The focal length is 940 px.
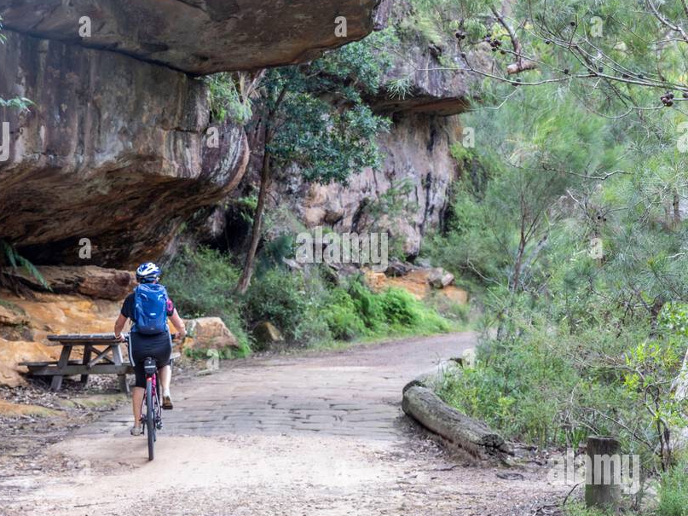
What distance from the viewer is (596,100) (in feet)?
28.4

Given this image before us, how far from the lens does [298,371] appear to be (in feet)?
55.5

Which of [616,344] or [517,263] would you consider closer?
[616,344]

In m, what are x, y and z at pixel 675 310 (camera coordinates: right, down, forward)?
(2.76, 0.43, 7.79)

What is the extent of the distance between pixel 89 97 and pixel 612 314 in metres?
8.35

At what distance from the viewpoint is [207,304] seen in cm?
2025

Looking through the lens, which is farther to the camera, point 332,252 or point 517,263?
point 332,252

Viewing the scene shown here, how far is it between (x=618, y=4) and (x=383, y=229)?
71.0 feet

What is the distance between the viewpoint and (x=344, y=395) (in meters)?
13.7

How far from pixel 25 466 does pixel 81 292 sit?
356 inches

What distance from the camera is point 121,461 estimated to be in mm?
8718

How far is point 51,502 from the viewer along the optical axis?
7.17m

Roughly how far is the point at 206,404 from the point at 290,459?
148 inches

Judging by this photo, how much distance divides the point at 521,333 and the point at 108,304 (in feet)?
28.1

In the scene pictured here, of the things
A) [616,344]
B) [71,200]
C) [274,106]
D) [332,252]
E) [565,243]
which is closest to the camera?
[616,344]

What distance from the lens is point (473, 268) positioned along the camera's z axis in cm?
1515

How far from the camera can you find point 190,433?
10.2 m

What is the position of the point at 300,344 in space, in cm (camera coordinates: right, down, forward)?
(-102, 203, 2193)

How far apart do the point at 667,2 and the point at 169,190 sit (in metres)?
10.1

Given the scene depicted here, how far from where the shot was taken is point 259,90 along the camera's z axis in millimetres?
20394

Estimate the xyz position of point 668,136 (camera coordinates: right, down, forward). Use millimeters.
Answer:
(2792, -1046, 8093)

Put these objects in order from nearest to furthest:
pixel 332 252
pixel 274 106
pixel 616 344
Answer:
pixel 616 344 < pixel 274 106 < pixel 332 252

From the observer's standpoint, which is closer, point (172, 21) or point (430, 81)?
point (172, 21)
